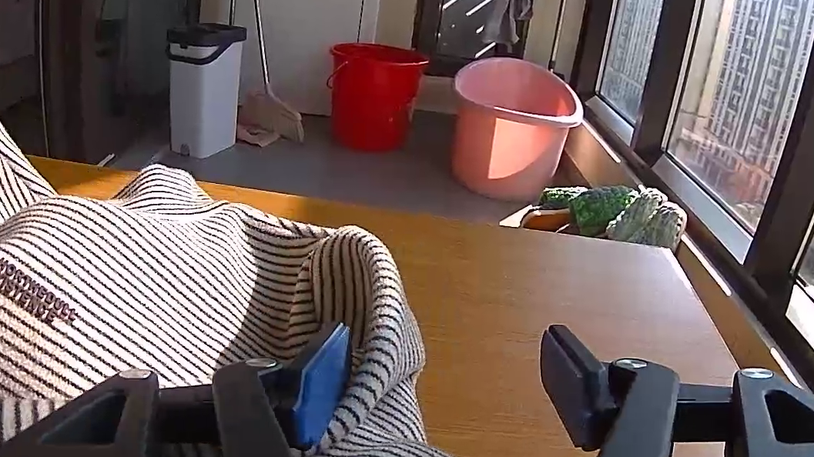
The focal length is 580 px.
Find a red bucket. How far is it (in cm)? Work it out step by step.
Pixel: (376, 95)
Opposite edges: (330, 93), (414, 102)
Span in the image = √((414 − 330)² + (102 − 93)²) = 84 px
True span ≈ 28.5 cm
Depth = focal length × true span / span in the image = 580 × 28.5 / 84 = 196.8 cm
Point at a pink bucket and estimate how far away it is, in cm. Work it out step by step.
Pixel: (510, 131)
Opposite edges: (454, 127), (568, 132)
Span in the image = √((568 − 454)² + (132 − 127)²) = 114 px
True span ≈ 34.3 cm
Depth = focal length × true span / span in the image = 580 × 34.3 / 114 = 174.5 cm
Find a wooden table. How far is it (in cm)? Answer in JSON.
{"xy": [554, 295], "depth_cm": 28.5}
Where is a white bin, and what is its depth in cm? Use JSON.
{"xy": [203, 88], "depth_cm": 156.4}
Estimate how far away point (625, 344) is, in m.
0.254
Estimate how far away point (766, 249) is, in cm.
92.4
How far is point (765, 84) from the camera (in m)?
1.084
